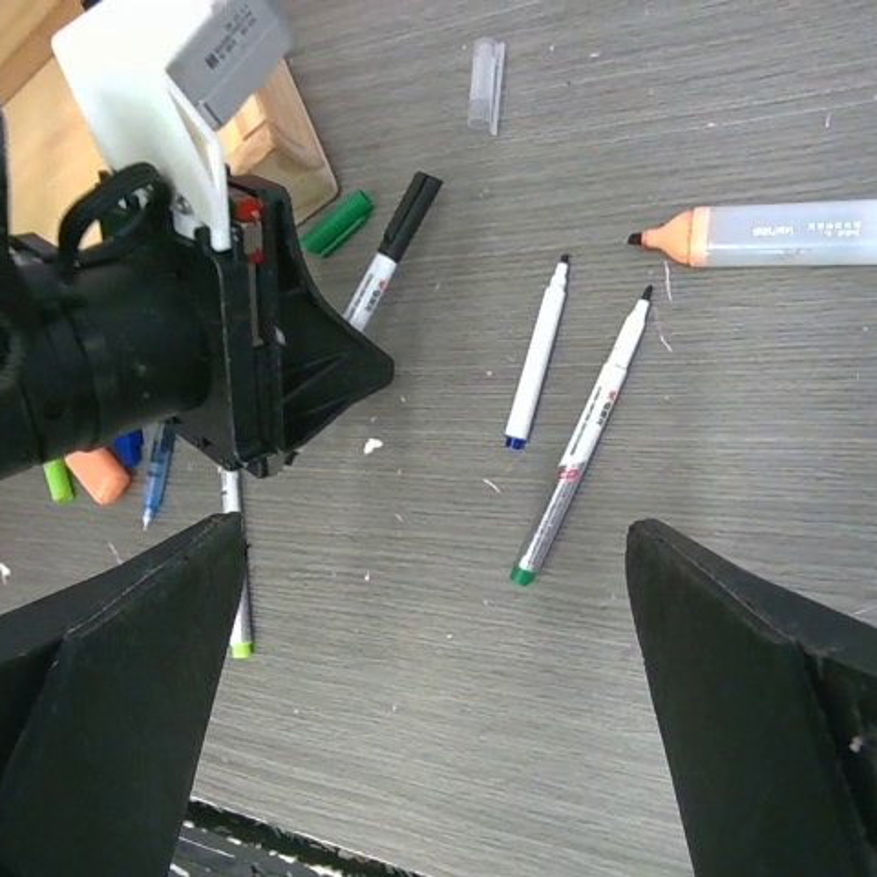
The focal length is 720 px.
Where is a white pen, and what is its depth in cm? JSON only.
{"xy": [545, 333], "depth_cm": 30.9}
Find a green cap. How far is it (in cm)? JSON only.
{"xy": [346, 220], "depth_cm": 35.8}
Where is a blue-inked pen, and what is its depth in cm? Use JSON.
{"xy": [158, 446], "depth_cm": 39.7}
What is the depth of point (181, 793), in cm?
11.5
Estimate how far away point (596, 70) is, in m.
0.32
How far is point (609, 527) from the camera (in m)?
0.30
